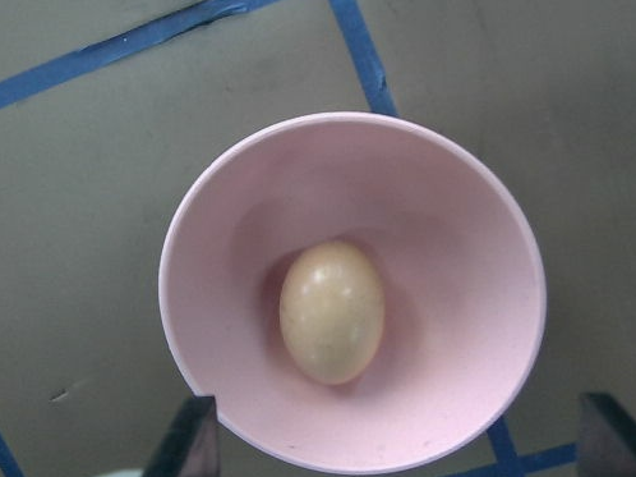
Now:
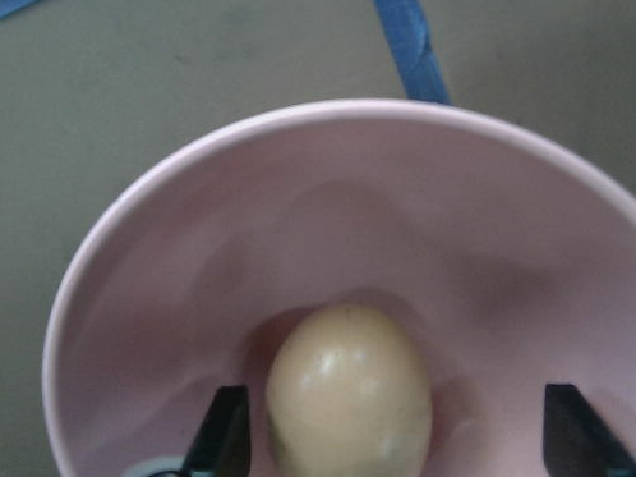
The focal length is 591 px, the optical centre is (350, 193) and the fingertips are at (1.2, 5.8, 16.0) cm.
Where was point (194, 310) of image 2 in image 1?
[238, 249]
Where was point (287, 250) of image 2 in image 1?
[296, 211]
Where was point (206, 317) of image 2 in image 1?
[244, 255]
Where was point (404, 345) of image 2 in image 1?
[366, 263]
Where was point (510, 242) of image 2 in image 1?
[432, 203]
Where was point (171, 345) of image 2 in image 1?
[224, 271]
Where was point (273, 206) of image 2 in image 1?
[288, 181]
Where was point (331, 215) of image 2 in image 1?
[323, 187]
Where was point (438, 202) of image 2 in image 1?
[389, 178]
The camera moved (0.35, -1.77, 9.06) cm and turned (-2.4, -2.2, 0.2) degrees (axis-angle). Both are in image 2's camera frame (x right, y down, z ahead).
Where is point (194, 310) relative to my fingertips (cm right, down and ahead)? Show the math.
Match in image 1: (238, 249)
Lens distortion: small
Without the rotation = (238, 249) rotated by (2.4, 2.2, -0.2) degrees = (262, 224)
Parallax in y = 224 - 310 = -86 px
Pixels from centre = 224 - 193 = 31 px
Depth = (focal length * move down - pixels from centre * move ahead) / parallax = (591 * (-1.77) - 31 * 9.06) / (-86) = (-1046.07 - 280.86) / (-86) = -1326.93 / (-86) = 15.4 cm
Right of the camera = (x - centre x) * depth / focal length = (194 - 350) * 15.4 / 591 = -4.1 cm
Down from the camera = (y - centre y) * depth / focal length = (310 - 193) * 15.4 / 591 = 3.0 cm
From the fingertips = (right, down, depth) - fingertips = (-4.1, 3.0, 15.4) - (1.2, 5.8, 16.0) = (-5.3, -2.8, -0.6) cm
Between the fingers? no
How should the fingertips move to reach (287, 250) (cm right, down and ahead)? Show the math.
Match in image 1: (296, 211)
Lens distortion: small
Without the rotation = (296, 211) rotated by (2.4, 2.2, -0.2) degrees = (319, 186)
Parallax in y = 186 - 250 = -64 px
Pixels from centre = 186 - 193 = -7 px
Depth = (focal length * move down - pixels from centre * move ahead) / parallax = (591 * (-1.77) - (-7) * 9.06) / (-64) = (-1046.07 - (-63.42)) / (-64) = -982.65 / (-64) = 15.4 cm
Right of the camera = (x - centre x) * depth / focal length = (287 - 350) * 15.4 / 591 = -1.6 cm
Down from the camera = (y - centre y) * depth / focal length = (250 - 193) * 15.4 / 591 = 1.5 cm
From the fingertips = (right, down, depth) - fingertips = (-1.6, 1.5, 15.4) - (1.2, 5.8, 16.0) = (-2.8, -4.3, -0.6) cm
Between the fingers? no
